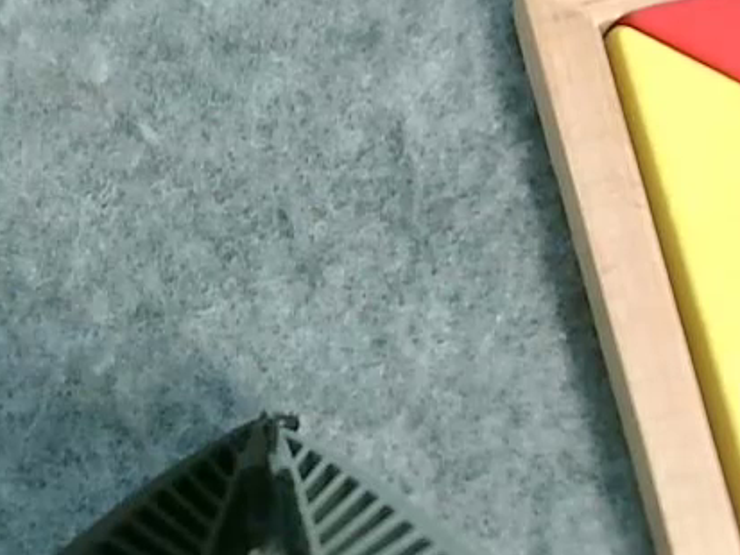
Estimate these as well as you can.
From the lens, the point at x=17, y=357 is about 13.4 centimeters away.
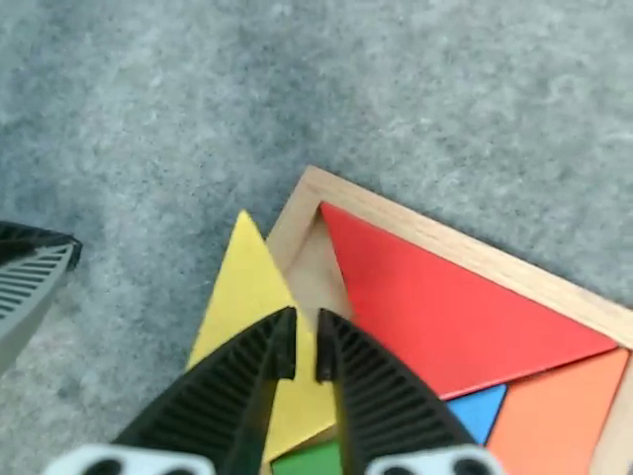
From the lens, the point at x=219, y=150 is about 16.6 centimeters away.
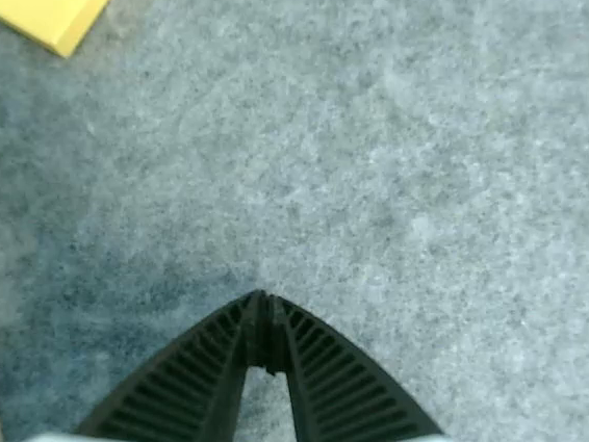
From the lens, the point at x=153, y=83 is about 14.6 centimeters away.
